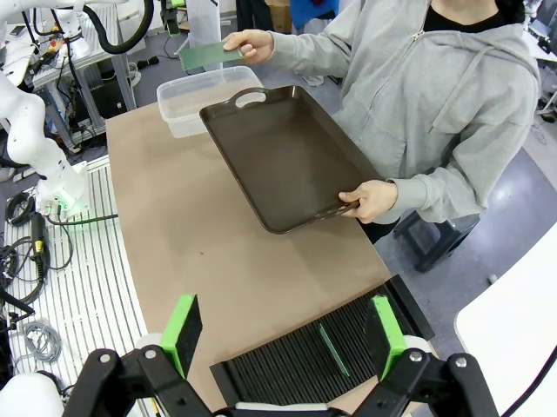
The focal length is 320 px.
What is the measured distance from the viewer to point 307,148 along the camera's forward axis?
70.7cm

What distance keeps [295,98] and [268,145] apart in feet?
0.623

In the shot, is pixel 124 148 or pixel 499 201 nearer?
pixel 124 148

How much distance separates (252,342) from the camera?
0.648 m

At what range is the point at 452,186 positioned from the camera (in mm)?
594

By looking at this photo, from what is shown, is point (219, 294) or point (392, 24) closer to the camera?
point (392, 24)

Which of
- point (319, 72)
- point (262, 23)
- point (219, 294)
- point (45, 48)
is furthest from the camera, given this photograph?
point (262, 23)

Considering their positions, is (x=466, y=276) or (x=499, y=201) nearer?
(x=466, y=276)

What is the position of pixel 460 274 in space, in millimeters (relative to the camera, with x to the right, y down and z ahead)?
(1135, 347, 1691)

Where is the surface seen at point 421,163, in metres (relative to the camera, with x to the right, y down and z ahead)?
(0.334, -0.127, 0.667)

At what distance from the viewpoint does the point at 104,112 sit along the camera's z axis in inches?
74.05

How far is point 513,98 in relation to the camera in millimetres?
418

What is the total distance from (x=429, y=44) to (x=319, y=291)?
1.941 ft

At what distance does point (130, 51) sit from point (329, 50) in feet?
9.112

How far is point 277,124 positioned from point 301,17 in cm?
178.1

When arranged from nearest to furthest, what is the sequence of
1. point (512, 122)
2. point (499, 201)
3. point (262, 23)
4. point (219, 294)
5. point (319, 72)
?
point (512, 122), point (219, 294), point (319, 72), point (499, 201), point (262, 23)

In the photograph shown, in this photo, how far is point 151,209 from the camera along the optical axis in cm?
79.9

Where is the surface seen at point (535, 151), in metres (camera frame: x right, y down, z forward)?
(2.665, -0.693, 2.384)

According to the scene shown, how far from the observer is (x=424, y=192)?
58.7 cm

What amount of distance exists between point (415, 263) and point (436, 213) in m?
1.232

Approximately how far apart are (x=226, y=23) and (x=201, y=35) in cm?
103.1

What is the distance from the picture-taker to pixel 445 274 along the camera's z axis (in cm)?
168.8

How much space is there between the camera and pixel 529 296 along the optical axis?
2.385ft
